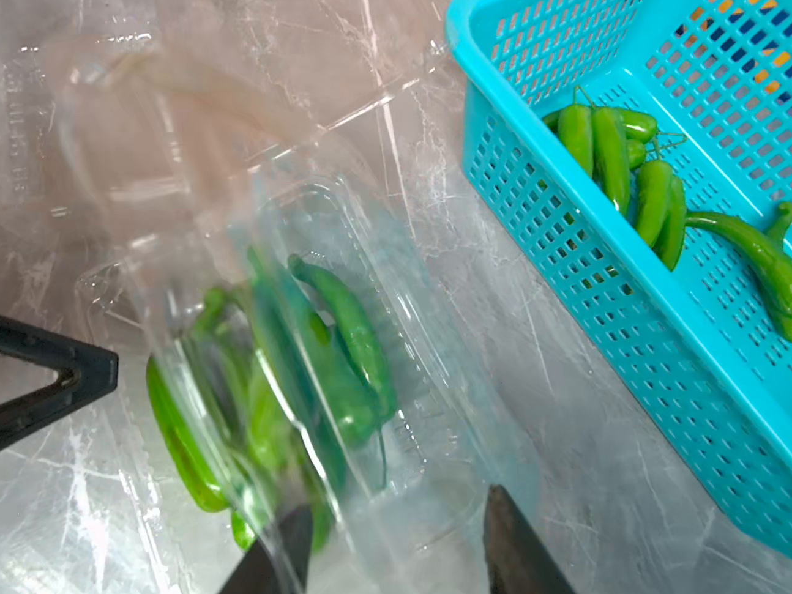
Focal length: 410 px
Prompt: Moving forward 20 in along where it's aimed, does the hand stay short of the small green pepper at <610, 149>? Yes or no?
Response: no

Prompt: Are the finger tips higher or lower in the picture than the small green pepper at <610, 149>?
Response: The finger tips are lower in the picture.

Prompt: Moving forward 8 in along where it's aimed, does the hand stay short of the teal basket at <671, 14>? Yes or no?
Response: yes

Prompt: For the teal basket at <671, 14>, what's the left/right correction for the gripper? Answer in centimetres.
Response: 21.2 cm to the right, approximately.

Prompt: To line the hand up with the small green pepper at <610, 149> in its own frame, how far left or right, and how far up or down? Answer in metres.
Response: Shift 0.143 m to the right and 0.035 m up.

